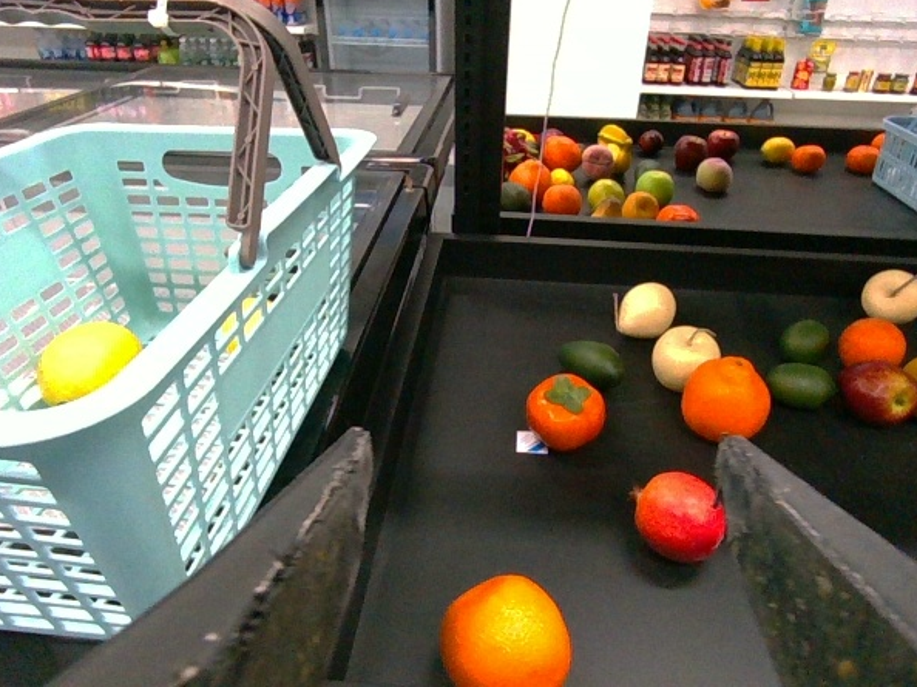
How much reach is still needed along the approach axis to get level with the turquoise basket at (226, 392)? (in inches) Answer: 7.0
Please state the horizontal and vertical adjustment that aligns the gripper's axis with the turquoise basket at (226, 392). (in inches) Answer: 5.6 left / 4.7 down
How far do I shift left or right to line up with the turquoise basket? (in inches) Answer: 5.6 left
